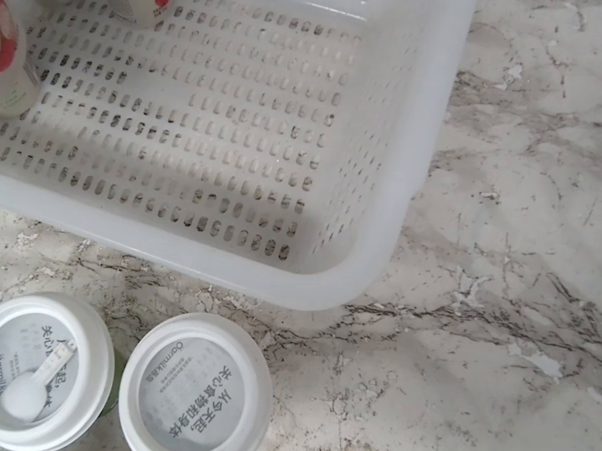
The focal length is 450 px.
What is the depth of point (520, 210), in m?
0.29
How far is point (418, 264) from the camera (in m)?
0.28
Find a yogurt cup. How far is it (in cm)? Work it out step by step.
Pixel: (195, 394)
Opposite edges: (121, 385), (268, 414)
Size in pixels = sqrt((268 - 121)^2 + (414 - 385)^2) = 150 px
Actual size ≈ 6.6 cm
Distance from the camera = focal length * actual size / size in pixels = 450 * 6.6 / 150 = 19.8 cm
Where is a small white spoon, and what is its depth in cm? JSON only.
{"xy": [22, 400], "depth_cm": 20.7}
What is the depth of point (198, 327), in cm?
20.2
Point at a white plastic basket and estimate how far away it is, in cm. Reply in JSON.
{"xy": [226, 142], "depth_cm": 30.8}
